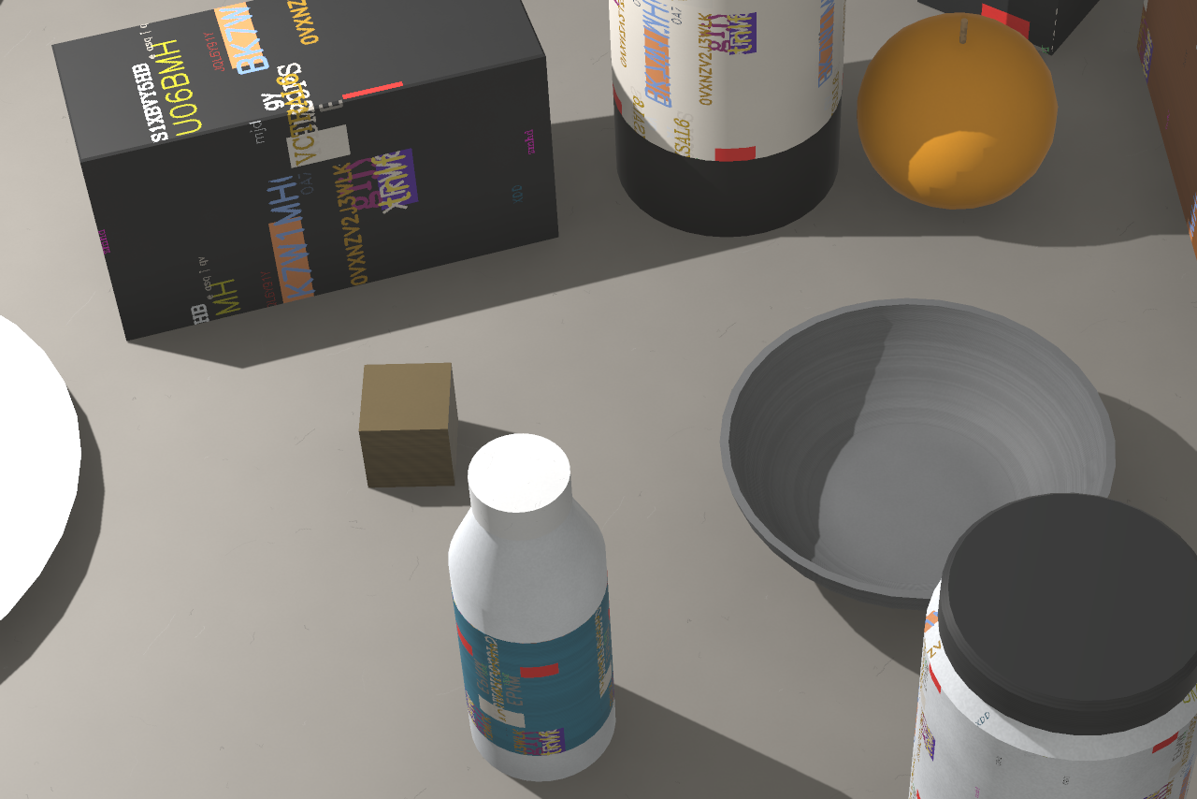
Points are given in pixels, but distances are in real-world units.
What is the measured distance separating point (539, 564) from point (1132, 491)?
249mm

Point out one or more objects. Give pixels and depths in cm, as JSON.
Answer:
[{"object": "bowl", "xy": [903, 440], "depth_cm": 91.7}, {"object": "bottle", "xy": [532, 614], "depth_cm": 76.7}]

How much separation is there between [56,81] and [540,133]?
23.5cm

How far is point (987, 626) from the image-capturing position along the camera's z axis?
0.683 metres

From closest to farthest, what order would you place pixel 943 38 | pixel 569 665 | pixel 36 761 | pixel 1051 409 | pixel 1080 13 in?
1. pixel 569 665
2. pixel 36 761
3. pixel 1051 409
4. pixel 943 38
5. pixel 1080 13

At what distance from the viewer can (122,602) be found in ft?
2.914

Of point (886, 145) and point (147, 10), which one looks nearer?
point (886, 145)

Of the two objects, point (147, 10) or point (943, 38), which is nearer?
point (943, 38)

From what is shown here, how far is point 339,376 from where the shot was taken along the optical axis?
37.52 inches

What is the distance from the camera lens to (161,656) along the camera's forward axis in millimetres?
872

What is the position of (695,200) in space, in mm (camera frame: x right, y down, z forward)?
(37, -75, 981)

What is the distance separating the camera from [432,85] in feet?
3.021

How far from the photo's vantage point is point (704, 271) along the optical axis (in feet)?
3.219

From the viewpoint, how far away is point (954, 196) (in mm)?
966

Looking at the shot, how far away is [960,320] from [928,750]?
0.232m

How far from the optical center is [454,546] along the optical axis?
30.66 inches

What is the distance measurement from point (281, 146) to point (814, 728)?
0.919 feet

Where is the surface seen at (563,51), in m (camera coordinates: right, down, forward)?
(-0.014, -0.143, 1.067)
